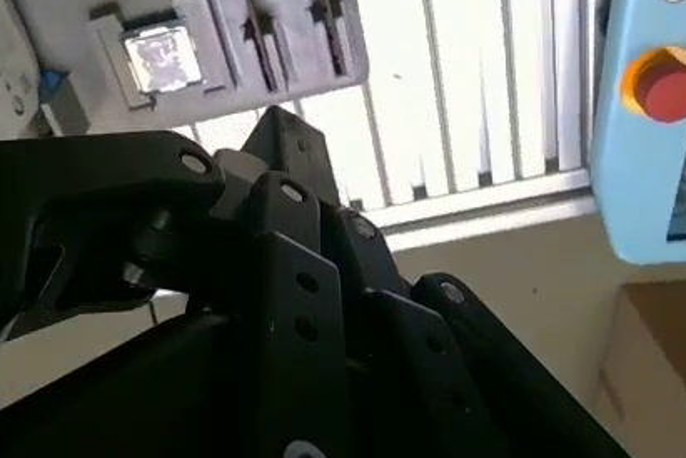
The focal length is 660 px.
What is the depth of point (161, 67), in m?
0.347
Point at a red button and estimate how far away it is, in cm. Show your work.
Position in the image: (671, 91)
Opposite edges: (651, 117), (685, 66)
Apparent size = √((685 - 651)² + (117 - 66)²) = 61 px
True size ≈ 2.8 cm
Distance from the camera = focal length · true size / apparent size = 660 · 2.8 / 61 = 30.3 cm
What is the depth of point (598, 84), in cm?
36.7
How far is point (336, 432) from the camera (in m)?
0.069
